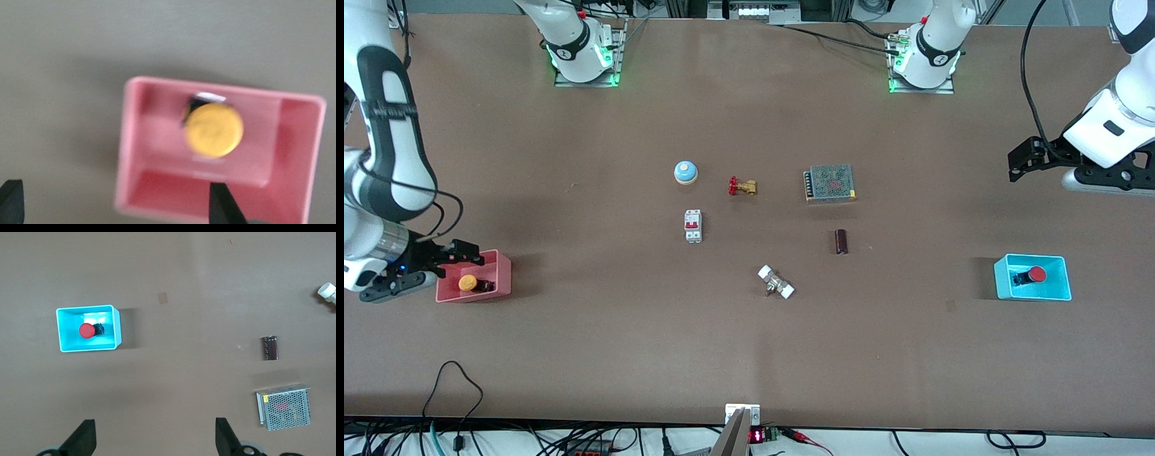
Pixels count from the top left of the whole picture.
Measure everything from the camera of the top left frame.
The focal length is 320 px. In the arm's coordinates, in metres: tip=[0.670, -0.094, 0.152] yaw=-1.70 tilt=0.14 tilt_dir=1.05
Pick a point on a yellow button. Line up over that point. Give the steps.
Yellow button: at (212, 129)
Where the gripper would land: (147, 126)
Gap right in the picture ≈ 0.055 m
Gap up in the picture ≈ 0.015 m
Picture right, in the arm's axes = (cos(yaw), sin(yaw)) = (cos(-1.70), sin(-1.70)) = (-0.129, -0.992)
Picture up, in the arm's axes = (-sin(yaw), cos(yaw)) = (0.992, -0.129)
Move = gap right × picture right + gap up × picture up = 0.055 × (-0.129, -0.992) + 0.015 × (0.992, -0.129) = (0.008, -0.056) m
Goal = tip + move = (0.670, -0.094) + (0.008, -0.056) = (0.678, -0.150) m
Length of the move = √(0.008² + (-0.056)²) = 0.057 m
Lined up before moving (within 0.02 m)? 0.057 ≥ 0.02, so no
